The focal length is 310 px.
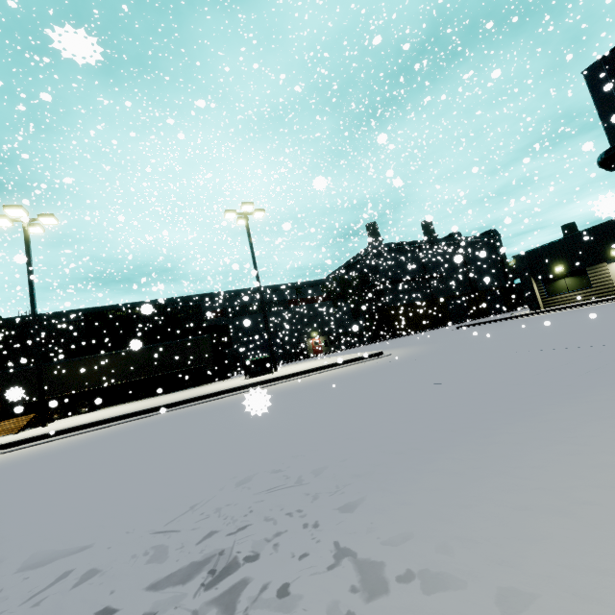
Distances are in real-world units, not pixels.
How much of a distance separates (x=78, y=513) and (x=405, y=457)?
10.2 feet

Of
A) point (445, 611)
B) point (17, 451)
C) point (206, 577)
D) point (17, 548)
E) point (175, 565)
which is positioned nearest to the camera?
point (445, 611)

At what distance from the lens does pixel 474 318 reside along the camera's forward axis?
187ft

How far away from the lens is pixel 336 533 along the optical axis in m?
1.72

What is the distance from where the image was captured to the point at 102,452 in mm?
5867

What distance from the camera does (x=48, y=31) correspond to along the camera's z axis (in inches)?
282

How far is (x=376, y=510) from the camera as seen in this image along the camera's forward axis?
1.88 metres

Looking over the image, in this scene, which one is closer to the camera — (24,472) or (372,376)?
(24,472)

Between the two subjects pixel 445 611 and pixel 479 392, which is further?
pixel 479 392

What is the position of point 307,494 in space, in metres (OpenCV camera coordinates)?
(0.00, 1.39, 2.29)

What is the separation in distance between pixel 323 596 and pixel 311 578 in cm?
11

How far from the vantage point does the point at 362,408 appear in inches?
184

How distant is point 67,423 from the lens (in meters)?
12.6

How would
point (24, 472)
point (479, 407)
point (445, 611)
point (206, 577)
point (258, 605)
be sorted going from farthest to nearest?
point (24, 472) > point (479, 407) > point (206, 577) > point (258, 605) > point (445, 611)

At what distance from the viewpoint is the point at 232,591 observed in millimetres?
1473

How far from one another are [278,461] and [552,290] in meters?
29.1

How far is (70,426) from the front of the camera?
10.2 meters

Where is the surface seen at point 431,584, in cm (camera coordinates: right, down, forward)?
(51, 114, 126)

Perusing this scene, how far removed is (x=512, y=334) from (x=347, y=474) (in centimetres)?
1179

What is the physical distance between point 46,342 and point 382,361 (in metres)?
37.9

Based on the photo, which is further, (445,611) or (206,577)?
(206,577)

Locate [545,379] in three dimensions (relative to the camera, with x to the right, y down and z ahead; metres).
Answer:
(3.15, 0.95, 4.07)

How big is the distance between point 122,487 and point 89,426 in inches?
352
